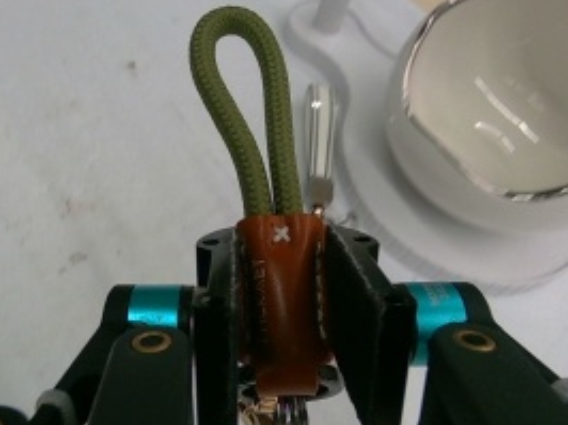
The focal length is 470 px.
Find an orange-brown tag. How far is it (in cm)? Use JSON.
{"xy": [287, 353], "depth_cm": 9.2}
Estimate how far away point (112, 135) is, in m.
0.281
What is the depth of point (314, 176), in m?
0.278
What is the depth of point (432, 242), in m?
0.263
